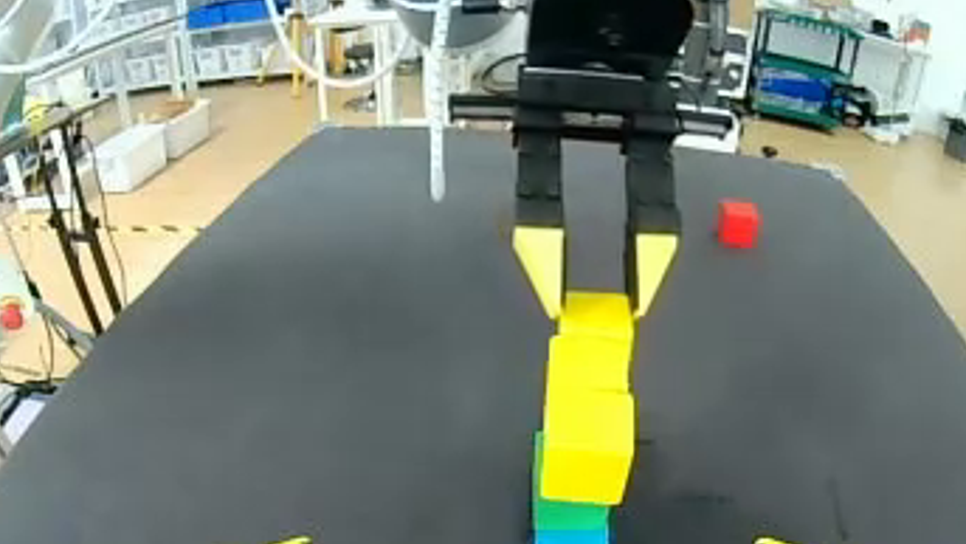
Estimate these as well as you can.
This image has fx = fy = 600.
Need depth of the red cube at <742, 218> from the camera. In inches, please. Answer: 19 in
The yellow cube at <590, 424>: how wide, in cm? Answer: 3 cm
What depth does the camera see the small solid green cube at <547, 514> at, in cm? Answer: 23 cm
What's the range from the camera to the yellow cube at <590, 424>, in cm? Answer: 21 cm
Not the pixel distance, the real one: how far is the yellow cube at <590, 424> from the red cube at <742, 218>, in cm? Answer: 35 cm
